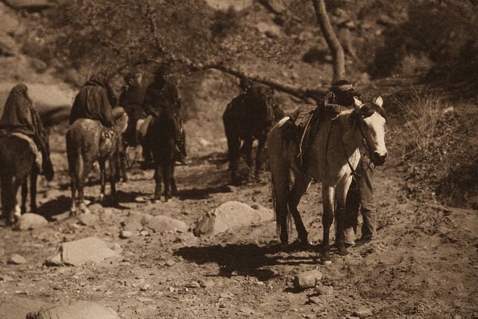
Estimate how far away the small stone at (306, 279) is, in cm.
809.4
